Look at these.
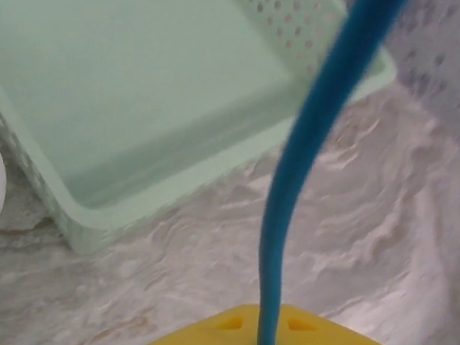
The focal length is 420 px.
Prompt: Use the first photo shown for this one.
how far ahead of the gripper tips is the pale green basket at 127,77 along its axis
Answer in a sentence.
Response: Looking down the gripper's axis, the fingertips are behind the pale green basket at 127,77 by 9.3 inches.

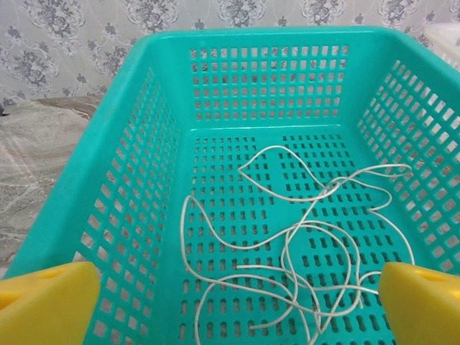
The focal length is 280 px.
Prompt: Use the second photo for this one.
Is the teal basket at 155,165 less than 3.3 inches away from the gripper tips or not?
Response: no

